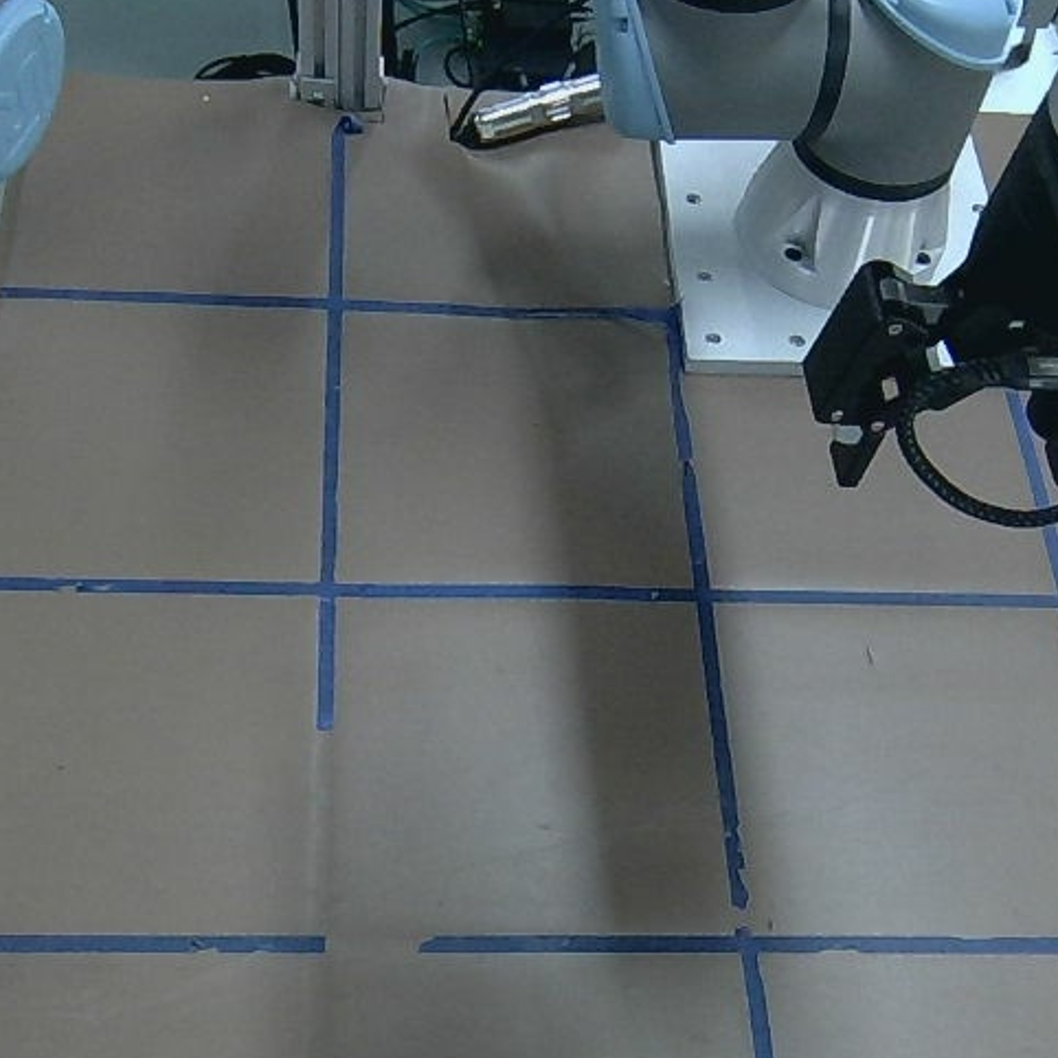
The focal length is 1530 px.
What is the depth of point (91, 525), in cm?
98.7
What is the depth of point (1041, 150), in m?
0.48
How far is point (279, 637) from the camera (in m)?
0.95
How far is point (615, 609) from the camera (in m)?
0.98
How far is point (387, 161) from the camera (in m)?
1.16
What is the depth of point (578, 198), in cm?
115.1
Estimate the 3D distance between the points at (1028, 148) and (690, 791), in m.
0.48
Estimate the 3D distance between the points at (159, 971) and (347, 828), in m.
0.14
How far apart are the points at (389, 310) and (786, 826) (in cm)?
46.9
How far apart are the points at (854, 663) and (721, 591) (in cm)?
9.6
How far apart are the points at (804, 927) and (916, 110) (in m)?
0.52
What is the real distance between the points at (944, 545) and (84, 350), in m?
0.60
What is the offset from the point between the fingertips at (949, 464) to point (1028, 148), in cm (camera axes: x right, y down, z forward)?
-2.2, -7.6, -14.2
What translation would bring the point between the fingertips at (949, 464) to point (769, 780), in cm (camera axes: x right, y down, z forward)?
-1.2, 14.1, 29.2
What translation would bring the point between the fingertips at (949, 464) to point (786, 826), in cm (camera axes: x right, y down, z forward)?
-0.4, 16.8, 27.9
